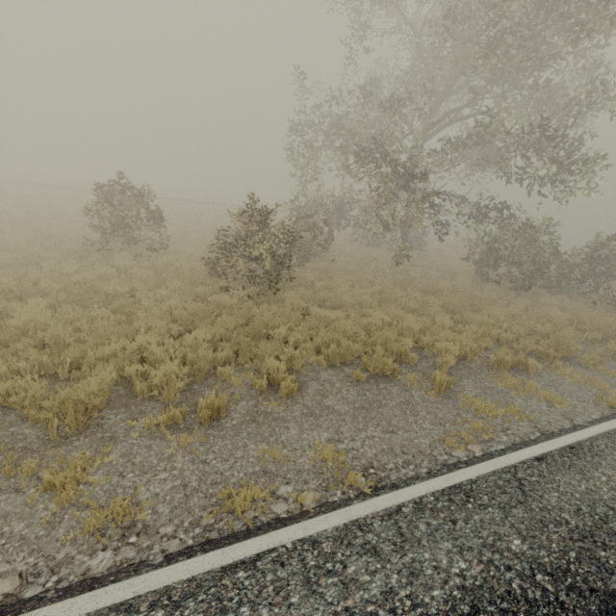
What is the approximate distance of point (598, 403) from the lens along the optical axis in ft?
21.7

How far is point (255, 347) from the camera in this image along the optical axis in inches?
280

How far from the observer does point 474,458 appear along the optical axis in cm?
477

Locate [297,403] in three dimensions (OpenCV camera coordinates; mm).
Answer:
(-182, 1727, 5555)

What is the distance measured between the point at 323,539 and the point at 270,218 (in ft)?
27.1

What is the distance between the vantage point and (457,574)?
308 centimetres

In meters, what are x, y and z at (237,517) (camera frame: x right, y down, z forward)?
(-0.81, 2.40, 3.53)

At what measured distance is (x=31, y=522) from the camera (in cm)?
324

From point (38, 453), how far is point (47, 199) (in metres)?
28.1

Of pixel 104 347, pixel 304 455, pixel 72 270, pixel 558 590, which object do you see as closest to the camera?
pixel 558 590

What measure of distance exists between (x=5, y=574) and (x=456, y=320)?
441 inches

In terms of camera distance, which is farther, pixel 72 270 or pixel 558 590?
pixel 72 270

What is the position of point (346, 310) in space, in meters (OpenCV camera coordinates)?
(1.32, 0.08, 10.46)

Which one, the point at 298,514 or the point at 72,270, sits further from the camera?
the point at 72,270

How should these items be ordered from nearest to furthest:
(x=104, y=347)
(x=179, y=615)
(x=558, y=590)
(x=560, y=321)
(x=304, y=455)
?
(x=179, y=615)
(x=558, y=590)
(x=304, y=455)
(x=104, y=347)
(x=560, y=321)

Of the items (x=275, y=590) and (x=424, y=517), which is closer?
(x=275, y=590)

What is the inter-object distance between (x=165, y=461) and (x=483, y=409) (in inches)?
226

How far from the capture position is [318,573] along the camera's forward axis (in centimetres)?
297

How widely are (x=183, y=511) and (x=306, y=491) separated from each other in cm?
147

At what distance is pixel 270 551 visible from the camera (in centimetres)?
311

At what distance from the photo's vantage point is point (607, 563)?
3.35 m

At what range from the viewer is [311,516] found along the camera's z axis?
3.53m
